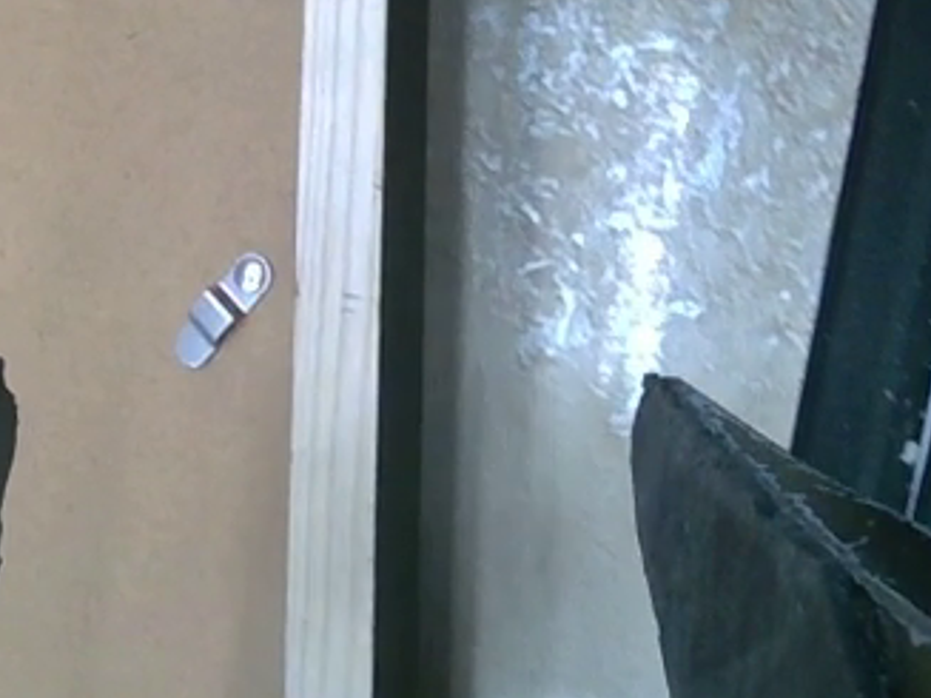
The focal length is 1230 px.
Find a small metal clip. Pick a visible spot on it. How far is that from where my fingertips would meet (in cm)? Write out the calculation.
Where the fingertips would meet: pixel (323, 403), depth ≈ 14.8 cm
Small metal clip: pixel (214, 311), depth ≈ 22.9 cm
Forward = object depth − fingertip depth = 22.9 − 14.8 = 8.1 cm
Right of the fingertips ≈ -2.5 cm
Down from the fingertips ≈ -0.4 cm
Total distance = √(forward² + right² + down²) = √(8.1² + (-2.5)² + (-0.4)²) = 8.5 cm
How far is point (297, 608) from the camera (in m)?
0.198
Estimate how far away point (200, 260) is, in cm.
23.1
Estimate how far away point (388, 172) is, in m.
0.204
